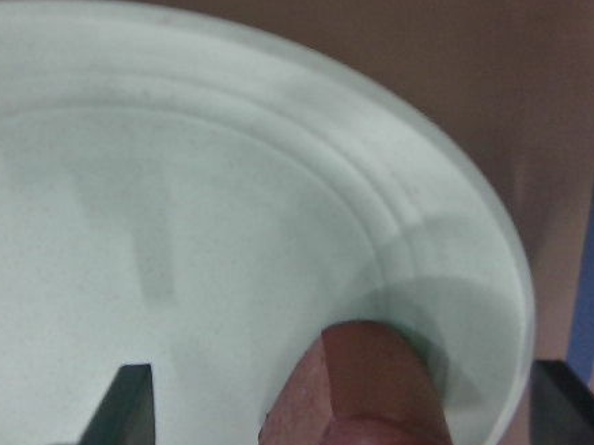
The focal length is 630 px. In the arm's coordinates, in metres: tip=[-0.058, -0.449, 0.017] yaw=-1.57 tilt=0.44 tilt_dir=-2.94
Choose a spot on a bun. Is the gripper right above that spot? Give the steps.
Bun: pixel (360, 402)
Spot straight below the gripper: (337, 377)
Error right in the picture ≈ 0.002 m
Error up in the picture ≈ 0.010 m, after correcting for the viewing angle (in raw pixels, the point is below the landing spot)
Picture right, in the arm's axes = (cos(yaw), sin(yaw)) = (cos(-1.57), sin(-1.57)) = (0.001, -1.000)
Picture up, in the arm's axes = (-sin(yaw), cos(yaw)) = (1.000, 0.001)
Move = error right · picture right + error up · picture up = 0.002 · (0.001, -1.000) + 0.010 · (1.000, 0.001) = (0.010, -0.002) m
Target = tip + move = (-0.058, -0.449) + (0.010, -0.002) = (-0.048, -0.451) m
Length of the move = √(0.010² + (-0.002)²) = 0.010 m
Lined up (within 0.02 m)? 0.010 < 0.02, so yes
